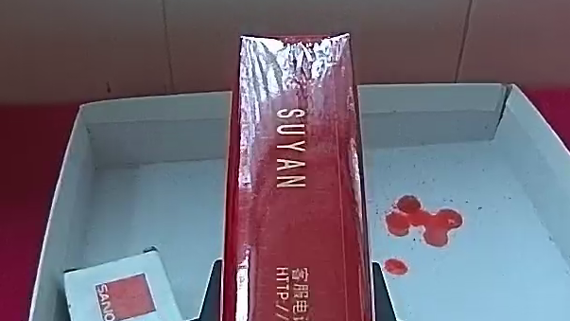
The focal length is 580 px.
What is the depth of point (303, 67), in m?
0.099
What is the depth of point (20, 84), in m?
0.358
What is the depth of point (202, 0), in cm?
34.2
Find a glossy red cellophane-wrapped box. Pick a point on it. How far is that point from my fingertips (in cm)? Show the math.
Where the fingertips would meet: pixel (290, 297), depth ≈ 13.1 cm
Glossy red cellophane-wrapped box: pixel (298, 283), depth ≈ 7.9 cm
Ahead = object depth - fingertip depth = 7.9 - 13.1 = -5.2 cm
Right of the fingertips ≈ 0.1 cm
Down from the fingertips ≈ -1.6 cm
Distance = sqrt(ahead^2 + right^2 + down^2) = sqrt((-5.2)^2 + 0.1^2 + (-1.6)^2) = 5.4 cm
